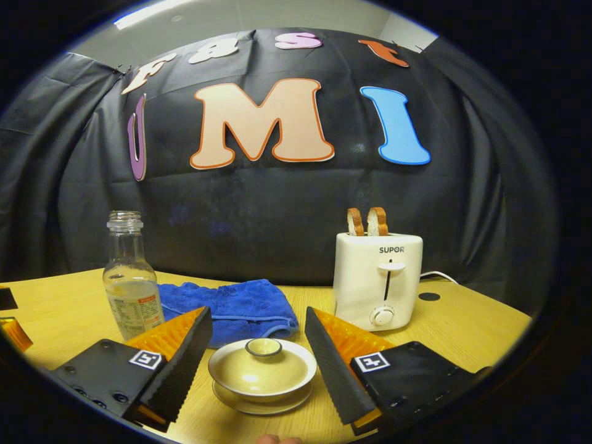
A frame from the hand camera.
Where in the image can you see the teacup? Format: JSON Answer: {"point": [261, 375]}
